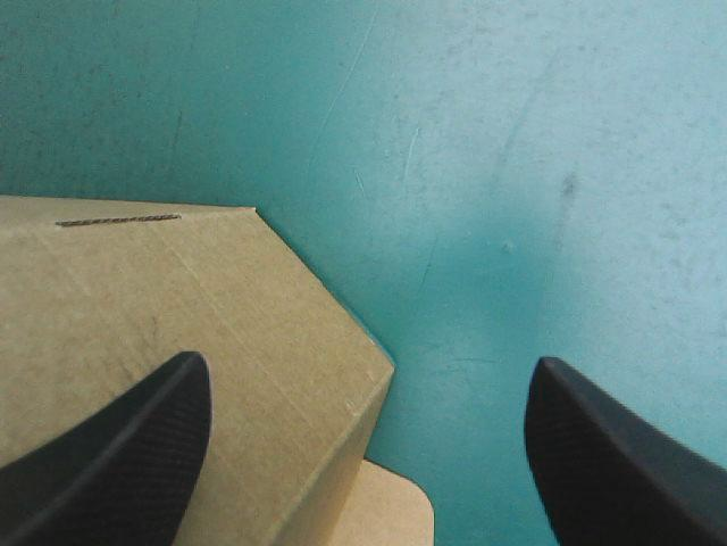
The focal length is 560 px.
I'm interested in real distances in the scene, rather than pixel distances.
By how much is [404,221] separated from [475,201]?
3.3 cm

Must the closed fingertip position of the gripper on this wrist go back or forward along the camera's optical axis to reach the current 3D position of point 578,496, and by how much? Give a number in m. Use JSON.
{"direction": "back", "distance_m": 0.025}

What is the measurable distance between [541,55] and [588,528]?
0.664 ft

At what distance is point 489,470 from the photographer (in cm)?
26.1

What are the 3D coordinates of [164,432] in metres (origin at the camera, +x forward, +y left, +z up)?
(0.098, 0.034, -0.032)

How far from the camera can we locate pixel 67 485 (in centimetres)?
7.1

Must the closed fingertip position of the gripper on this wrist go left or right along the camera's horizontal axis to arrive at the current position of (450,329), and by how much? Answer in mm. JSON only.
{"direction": "right", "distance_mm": 40}

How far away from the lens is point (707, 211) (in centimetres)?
23.2

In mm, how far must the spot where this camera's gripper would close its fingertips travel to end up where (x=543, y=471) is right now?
38

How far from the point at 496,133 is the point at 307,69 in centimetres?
9.5

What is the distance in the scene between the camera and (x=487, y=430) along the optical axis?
0.852ft

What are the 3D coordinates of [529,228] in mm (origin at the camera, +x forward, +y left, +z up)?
(250, -74, 8)

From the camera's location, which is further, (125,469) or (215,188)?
(215,188)

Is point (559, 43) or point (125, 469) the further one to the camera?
point (559, 43)

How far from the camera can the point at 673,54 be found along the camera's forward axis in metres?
0.231

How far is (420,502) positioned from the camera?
0.883 ft

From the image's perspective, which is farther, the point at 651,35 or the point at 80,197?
the point at 80,197

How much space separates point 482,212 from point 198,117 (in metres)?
0.150

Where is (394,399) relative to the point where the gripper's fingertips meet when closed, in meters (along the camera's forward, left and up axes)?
(0.148, -0.014, -0.041)

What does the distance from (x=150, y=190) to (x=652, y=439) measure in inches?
10.50

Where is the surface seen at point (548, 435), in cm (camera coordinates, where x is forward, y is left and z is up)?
(10.9, -3.6, -3.6)

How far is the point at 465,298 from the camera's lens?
25.9 centimetres

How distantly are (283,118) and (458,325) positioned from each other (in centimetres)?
13.0

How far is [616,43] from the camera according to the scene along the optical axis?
0.775ft

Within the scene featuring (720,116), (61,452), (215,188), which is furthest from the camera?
(215,188)

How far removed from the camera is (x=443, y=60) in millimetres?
254

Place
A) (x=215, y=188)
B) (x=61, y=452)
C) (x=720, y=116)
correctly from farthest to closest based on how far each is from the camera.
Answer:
1. (x=215, y=188)
2. (x=720, y=116)
3. (x=61, y=452)
